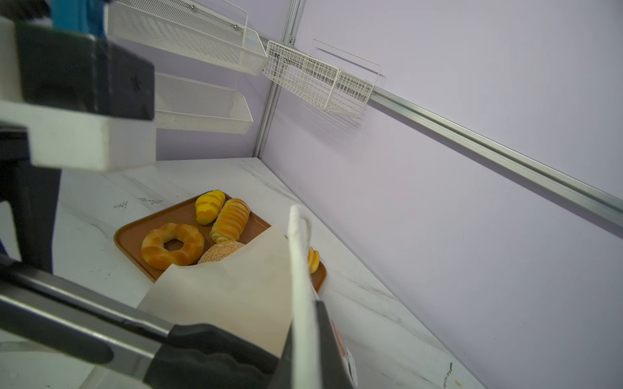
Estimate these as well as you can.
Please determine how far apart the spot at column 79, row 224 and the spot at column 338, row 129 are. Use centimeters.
Roughly 63.2cm.
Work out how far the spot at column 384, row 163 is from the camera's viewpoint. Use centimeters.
I'd estimate 58.0cm.
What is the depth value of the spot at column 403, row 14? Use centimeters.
50.8cm from the camera.
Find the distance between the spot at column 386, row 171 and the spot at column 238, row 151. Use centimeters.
I'd say 58.9cm.
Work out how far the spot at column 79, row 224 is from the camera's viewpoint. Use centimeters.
The camera is 41.4cm from the spot at column 79, row 224.
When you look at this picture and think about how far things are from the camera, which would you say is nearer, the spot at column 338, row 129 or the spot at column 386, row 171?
The nearer one is the spot at column 386, row 171.
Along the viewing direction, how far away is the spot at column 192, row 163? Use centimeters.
The camera is 71.1cm from the spot at column 192, row 163.
